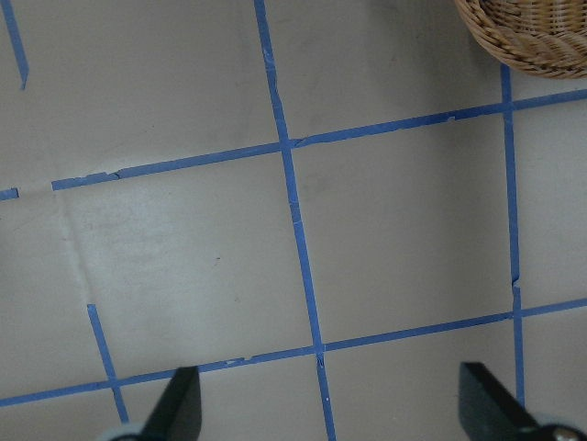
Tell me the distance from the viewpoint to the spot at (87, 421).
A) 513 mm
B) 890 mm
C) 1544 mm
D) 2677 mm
A) 513 mm
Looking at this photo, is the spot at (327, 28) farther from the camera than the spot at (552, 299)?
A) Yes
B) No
B) No
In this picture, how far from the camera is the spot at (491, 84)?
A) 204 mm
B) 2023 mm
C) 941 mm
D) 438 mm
D) 438 mm
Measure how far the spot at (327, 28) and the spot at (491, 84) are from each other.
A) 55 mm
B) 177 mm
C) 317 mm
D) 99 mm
B) 177 mm
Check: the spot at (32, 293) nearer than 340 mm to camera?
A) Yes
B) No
B) No
